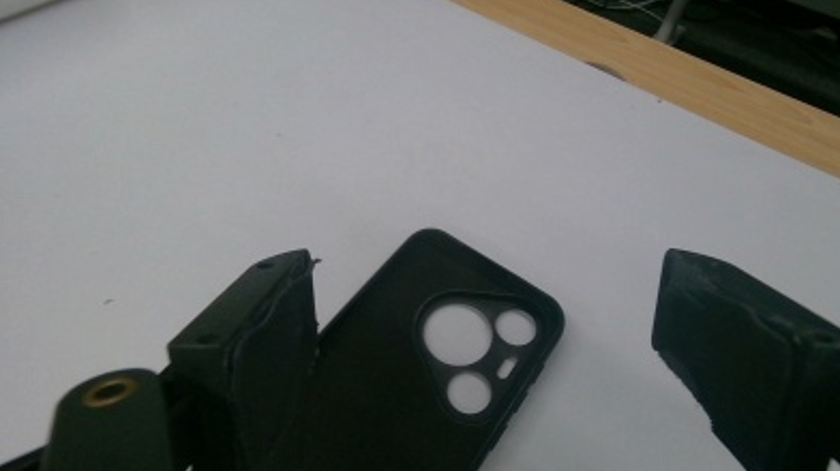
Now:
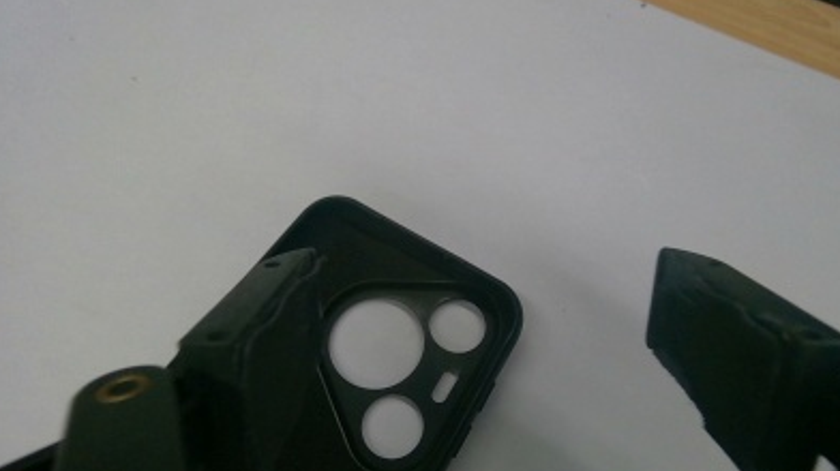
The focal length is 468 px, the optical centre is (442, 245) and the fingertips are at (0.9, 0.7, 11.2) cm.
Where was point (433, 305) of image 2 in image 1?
[498, 311]
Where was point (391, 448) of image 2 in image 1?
[468, 406]
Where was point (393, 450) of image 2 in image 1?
[469, 408]
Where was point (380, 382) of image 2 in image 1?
[460, 361]
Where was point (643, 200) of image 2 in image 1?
[656, 245]
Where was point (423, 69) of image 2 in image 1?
[488, 140]
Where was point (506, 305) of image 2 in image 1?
[552, 314]
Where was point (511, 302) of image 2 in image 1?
[556, 312]
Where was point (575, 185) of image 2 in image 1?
[604, 232]
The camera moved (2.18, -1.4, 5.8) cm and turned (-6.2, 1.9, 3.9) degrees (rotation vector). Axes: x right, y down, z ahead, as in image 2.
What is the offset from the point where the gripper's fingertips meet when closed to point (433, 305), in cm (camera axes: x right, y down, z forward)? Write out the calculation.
In image 1: (498, 311)
Lens distortion: small
Without the rotation = (498, 311) rotated by (6.2, -1.9, -3.9) degrees = (484, 256)
Shift in x = 484 − 433 = 51 px
Pixels from centre = 484 − 442 = 42 px
Depth = (focal length × move right − pixels from centre × move ahead) / shift = (468 × 2.18 − 42 × 5.8) / 51 = (1020.24 − 243.6) / 51 = 776.64 / 51 = 15.2 cm
Right of the camera = (x − centre x) × depth / focal length = (433 − 442) × 15.2 / 468 = -0.3 cm
Down from the camera = (y − centre y) × depth / focal length = (305 − 245) × 15.2 / 468 = 1.9 cm
From the fingertips = (right, down, depth) − fingertips = (-0.3, 1.9, 15.2) − (0.9, 0.7, 11.2) = (-1.2, 1.2, 4.0) cm
Between the fingers? no
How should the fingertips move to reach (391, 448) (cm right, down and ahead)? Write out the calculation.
In image 1: (468, 406)
Lens distortion: small
Without the rotation = (468, 406) rotated by (6.2, -1.9, -3.9) degrees = (461, 349)
Shift in y = 349 − 448 = -99 px
Pixels from centre = 349 − 245 = 104 px
Depth = (focal length × move down − pixels from centre × move ahead) / shift = (468 × (-1.4) − 104 × 5.8) / (-99) = (-655.2 − 603.2) / (-99) = -1258.4 / (-99) = 12.7 cm
Right of the camera = (x − centre x) × depth / focal length = (391 − 442) × 12.7 / 468 = -1.4 cm
Down from the camera = (y − centre y) × depth / focal length = (448 − 245) × 12.7 / 468 = 5.5 cm
From the fingertips = (right, down, depth) − fingertips = (-1.4, 5.5, 12.7) − (0.9, 0.7, 11.2) = (-2.3, 4.8, 1.5) cm
Between the fingers? no
